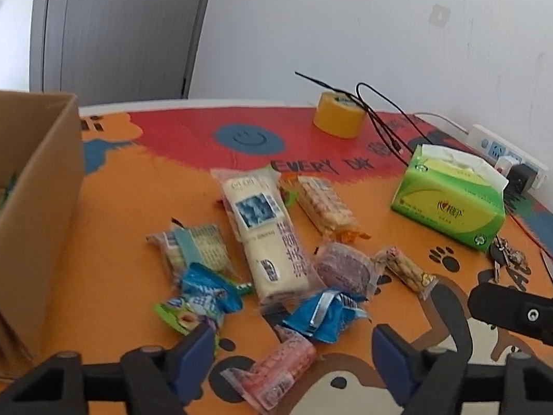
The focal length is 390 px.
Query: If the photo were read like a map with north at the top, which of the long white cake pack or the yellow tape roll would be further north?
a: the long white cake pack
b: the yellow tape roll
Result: b: the yellow tape roll
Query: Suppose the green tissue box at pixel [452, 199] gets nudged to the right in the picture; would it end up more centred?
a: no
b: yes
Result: a: no
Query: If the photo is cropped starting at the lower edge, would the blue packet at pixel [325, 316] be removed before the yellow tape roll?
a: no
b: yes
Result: b: yes
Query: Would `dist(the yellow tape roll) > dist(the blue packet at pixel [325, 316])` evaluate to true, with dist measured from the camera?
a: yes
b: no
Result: a: yes
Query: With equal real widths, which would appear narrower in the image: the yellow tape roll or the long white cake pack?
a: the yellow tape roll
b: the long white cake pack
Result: a: the yellow tape roll
